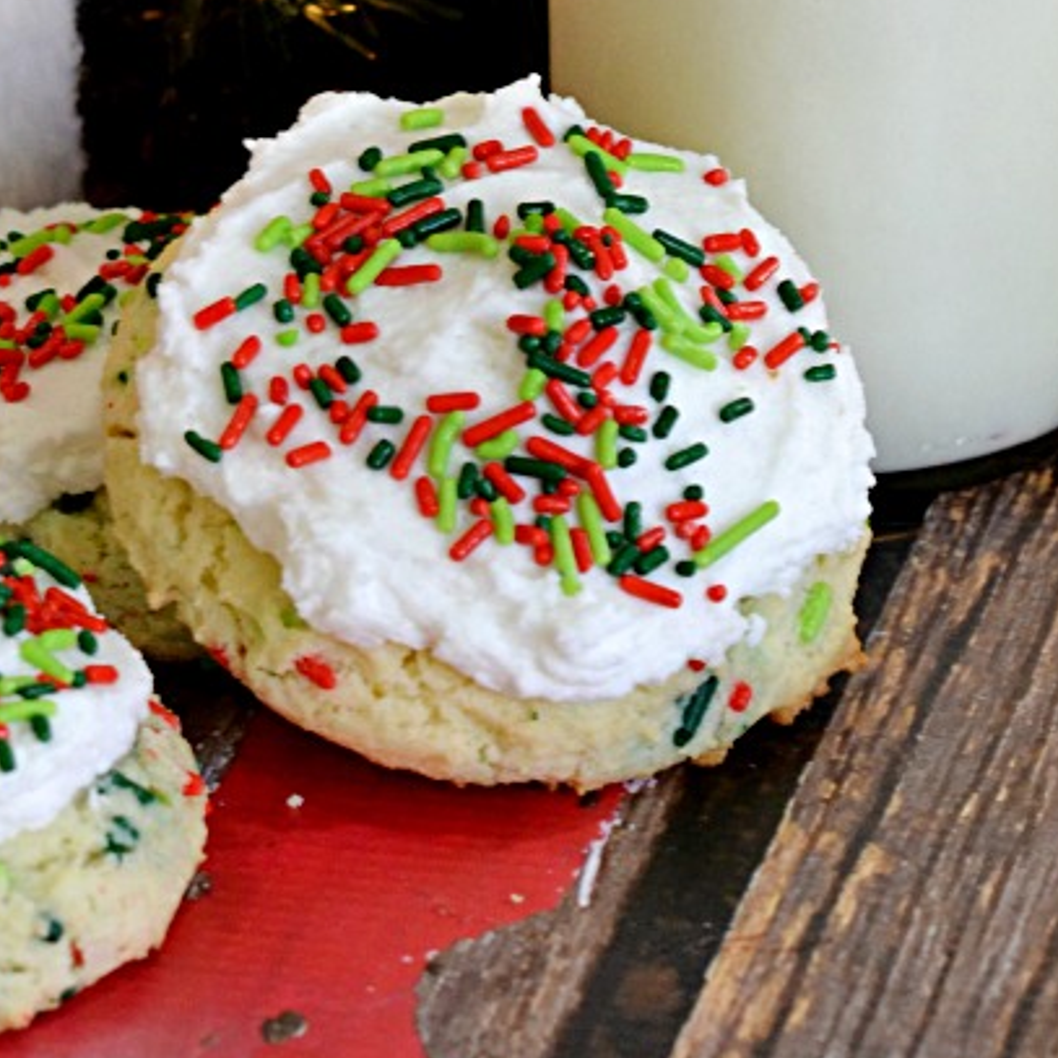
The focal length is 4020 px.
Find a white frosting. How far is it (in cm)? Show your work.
Location: (477, 349)
Opposite edges: (159, 297), (861, 526)
Size in the image = √((861 - 159)² + (526 - 297)²) = 738 px
Physical size ≈ 6.9 cm
Distance from the camera = focal length × physical size / size in the image = 4020 × 6.9 / 738 = 37.6 cm
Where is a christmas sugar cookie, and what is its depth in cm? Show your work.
Location: (497, 445)
Opposite edges: (154, 295), (851, 596)
Size in the image = √((851 - 154)² + (596 - 295)²) = 759 px
Physical size ≈ 7.1 cm
Distance from the camera = focal length × physical size / size in the image = 4020 × 7.1 / 759 = 37.6 cm
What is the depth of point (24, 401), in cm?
39.9
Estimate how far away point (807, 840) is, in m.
0.37
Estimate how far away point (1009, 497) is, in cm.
42.5
